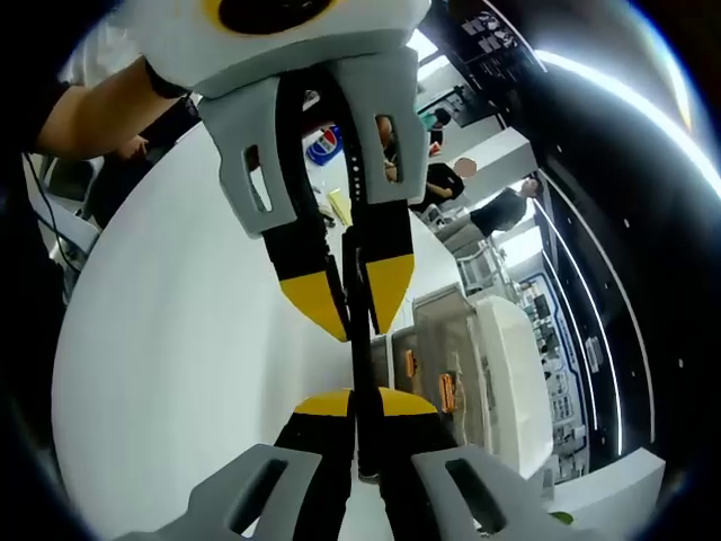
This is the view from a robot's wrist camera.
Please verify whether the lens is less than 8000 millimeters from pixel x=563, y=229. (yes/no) yes
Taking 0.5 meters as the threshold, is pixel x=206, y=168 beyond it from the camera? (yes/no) no
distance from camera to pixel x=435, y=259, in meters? 0.915 meters
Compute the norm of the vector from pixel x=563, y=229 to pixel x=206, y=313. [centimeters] 542.3 centimeters
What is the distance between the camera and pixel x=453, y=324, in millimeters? 223 millimeters
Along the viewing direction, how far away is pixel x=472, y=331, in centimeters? 20.6 centimeters
